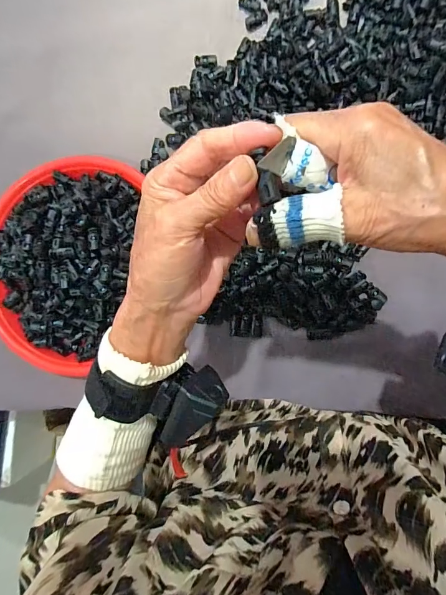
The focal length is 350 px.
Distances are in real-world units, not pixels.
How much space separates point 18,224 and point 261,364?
342mm

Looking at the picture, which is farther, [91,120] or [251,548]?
[91,120]

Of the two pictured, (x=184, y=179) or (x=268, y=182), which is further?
(x=184, y=179)

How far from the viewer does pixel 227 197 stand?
18.2 cm

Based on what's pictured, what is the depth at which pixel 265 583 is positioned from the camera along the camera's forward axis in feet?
0.688

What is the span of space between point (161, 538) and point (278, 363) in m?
0.215

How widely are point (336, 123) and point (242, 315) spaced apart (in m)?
0.269

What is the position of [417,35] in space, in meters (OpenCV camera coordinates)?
(0.216, -0.291, 0.391)

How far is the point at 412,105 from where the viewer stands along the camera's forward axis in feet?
1.272

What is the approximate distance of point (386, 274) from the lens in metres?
0.414

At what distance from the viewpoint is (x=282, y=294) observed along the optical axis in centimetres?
40.2

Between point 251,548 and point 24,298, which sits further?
point 24,298

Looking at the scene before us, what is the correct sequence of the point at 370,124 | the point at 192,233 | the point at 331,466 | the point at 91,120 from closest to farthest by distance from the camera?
the point at 370,124 < the point at 192,233 < the point at 331,466 < the point at 91,120

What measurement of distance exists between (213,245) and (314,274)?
194 mm

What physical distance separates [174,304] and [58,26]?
498mm

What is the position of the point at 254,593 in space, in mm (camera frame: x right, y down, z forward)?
(18, 172, 205)

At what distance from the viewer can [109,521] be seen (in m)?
0.255

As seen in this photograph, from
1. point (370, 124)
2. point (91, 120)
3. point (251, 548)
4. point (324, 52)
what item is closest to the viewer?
point (370, 124)

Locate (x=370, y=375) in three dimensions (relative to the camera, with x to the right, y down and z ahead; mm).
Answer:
(169, 89, 403)

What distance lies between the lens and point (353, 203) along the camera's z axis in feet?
0.541

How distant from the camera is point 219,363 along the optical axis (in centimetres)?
43.2

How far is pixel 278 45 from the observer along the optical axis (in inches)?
16.61

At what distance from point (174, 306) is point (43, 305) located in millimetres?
276
